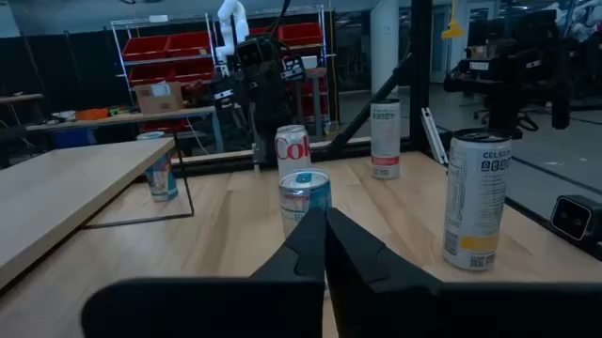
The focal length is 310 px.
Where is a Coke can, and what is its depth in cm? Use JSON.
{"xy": [292, 134], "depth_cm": 56.8}
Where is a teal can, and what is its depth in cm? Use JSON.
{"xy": [160, 175], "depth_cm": 62.1}
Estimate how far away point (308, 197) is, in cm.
28.5
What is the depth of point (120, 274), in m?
0.41
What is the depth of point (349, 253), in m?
0.07
